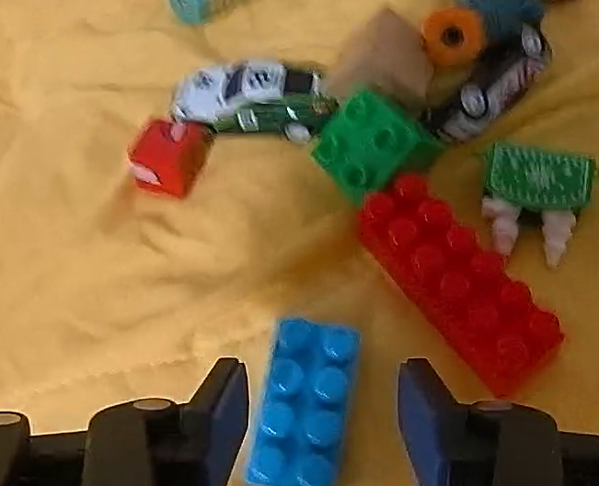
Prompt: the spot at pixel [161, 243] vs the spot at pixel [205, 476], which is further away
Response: spot at pixel [161, 243]

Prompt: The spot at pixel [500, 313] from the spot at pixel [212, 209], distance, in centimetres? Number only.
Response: 10.7

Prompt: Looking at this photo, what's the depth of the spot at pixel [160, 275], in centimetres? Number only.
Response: 22.7

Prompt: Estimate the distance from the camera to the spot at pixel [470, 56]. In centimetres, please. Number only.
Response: 23.3

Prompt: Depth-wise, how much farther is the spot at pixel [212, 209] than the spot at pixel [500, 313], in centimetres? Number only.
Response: 5.1

